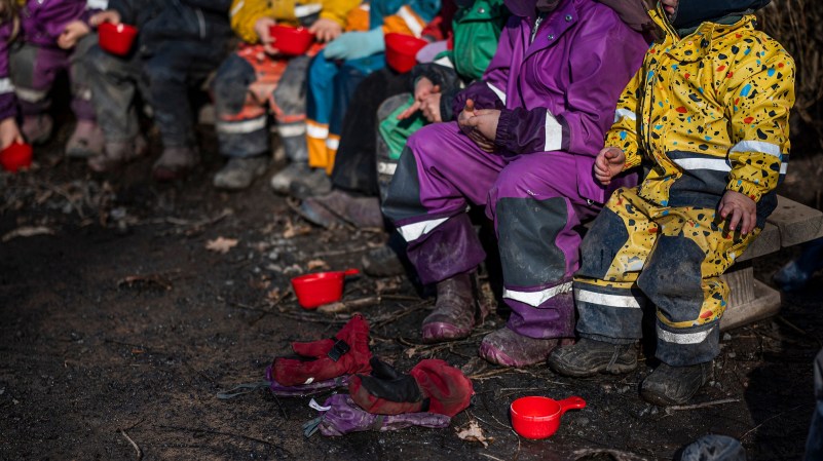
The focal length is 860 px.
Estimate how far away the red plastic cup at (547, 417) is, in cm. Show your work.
Opposite edges: (509, 406), (586, 406)
True span ≈ 28.3 cm
Span in pixels = 586 − 509 = 77 px
Depth = focal length × true span ÷ span in pixels = 860 × 28.3 ÷ 77 = 316.1 cm
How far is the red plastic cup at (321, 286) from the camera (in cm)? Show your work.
Opposite edges: (292, 289), (359, 272)
True span ≈ 35.5 cm
Span in pixels = √((359 − 292)² + (289 − 272)²) = 69 px
Depth = focal length × true span ÷ span in pixels = 860 × 35.5 ÷ 69 = 442.5 cm
